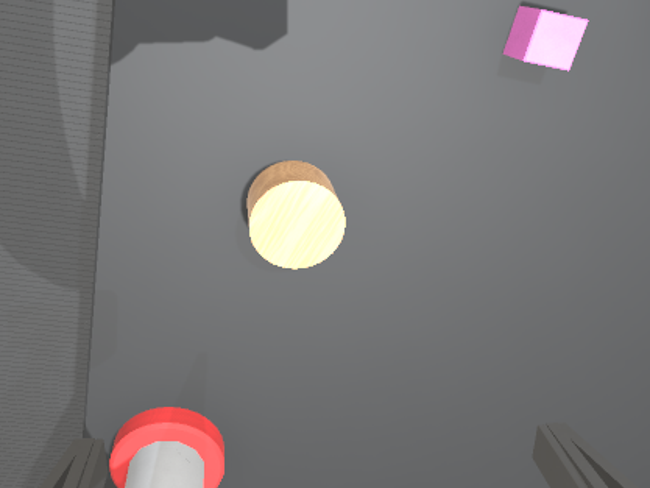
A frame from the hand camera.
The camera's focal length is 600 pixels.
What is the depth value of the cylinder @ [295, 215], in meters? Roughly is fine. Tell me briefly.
The distance from the camera to the cylinder @ [295, 215] is 0.37 meters.

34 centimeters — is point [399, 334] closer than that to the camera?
No.

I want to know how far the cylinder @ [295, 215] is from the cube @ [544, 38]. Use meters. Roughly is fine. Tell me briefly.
Between the cylinder @ [295, 215] and the cube @ [544, 38], the distance is 0.18 meters.

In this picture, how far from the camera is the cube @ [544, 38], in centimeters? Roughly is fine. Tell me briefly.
The cube @ [544, 38] has a depth from the camera of 36 centimeters.

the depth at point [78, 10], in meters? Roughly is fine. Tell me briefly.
Measured from the camera, point [78, 10] is 1.16 meters away.

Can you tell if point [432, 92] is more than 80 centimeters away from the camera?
No.

